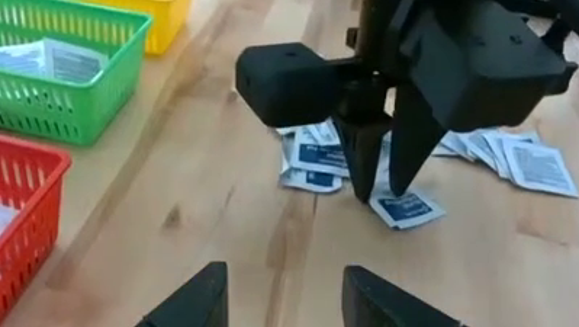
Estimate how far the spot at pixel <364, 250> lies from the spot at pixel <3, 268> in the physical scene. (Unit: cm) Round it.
19

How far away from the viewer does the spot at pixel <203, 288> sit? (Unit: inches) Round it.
3

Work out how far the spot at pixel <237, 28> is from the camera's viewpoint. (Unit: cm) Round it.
49

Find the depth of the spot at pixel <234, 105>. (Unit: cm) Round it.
38

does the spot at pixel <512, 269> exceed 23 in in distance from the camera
Nope

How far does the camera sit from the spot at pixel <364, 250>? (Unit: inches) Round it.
11

